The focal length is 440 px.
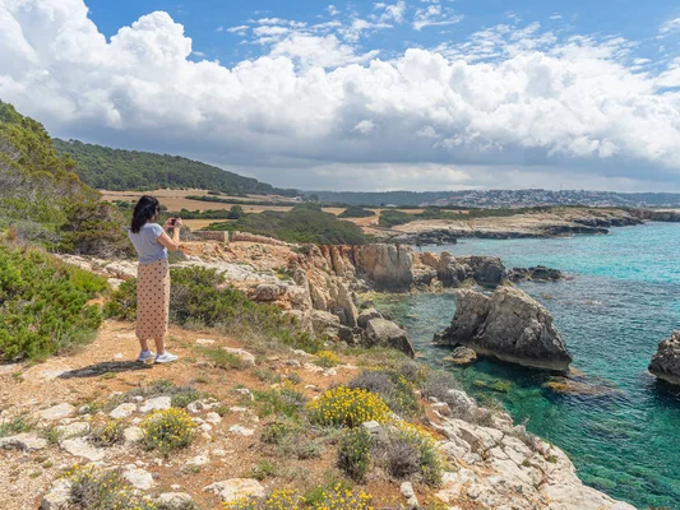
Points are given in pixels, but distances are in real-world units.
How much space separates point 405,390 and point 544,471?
9.56ft

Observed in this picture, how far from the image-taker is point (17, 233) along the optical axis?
15.1 meters

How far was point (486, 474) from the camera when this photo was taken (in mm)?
6386

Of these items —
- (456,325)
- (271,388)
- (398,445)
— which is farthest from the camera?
(456,325)

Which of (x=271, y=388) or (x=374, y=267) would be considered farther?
(x=374, y=267)

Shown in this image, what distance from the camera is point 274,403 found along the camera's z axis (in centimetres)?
661

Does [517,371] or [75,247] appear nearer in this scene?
[75,247]

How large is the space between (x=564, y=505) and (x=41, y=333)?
29.4 feet

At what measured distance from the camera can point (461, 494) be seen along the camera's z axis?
5.41 metres

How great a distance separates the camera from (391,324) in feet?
76.4

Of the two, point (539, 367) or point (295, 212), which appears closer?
point (539, 367)

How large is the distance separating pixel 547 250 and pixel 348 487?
77744 millimetres

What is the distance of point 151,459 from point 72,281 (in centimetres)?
759

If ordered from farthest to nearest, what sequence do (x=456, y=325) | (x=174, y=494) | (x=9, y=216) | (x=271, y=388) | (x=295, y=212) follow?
(x=295, y=212) → (x=456, y=325) → (x=9, y=216) → (x=271, y=388) → (x=174, y=494)

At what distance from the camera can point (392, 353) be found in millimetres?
14261

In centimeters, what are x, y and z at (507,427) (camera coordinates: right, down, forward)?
(375, 388, 973)

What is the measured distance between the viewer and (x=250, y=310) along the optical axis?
496 inches

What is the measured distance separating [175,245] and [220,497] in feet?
12.1

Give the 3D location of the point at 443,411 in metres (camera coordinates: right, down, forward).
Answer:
(2.03, 3.07, 8.54)

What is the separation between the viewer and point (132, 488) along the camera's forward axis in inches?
166

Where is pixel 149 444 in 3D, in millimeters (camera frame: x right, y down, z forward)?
(-2111, 2109, 4935)

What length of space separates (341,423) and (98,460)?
2.95 metres

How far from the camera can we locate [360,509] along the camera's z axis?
4.32 m
